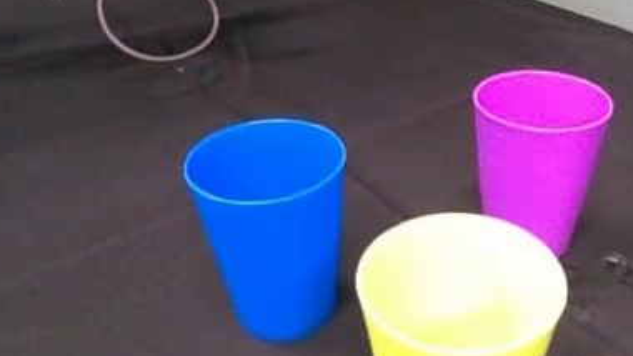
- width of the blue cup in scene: 55 mm.
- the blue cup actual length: 95 mm.
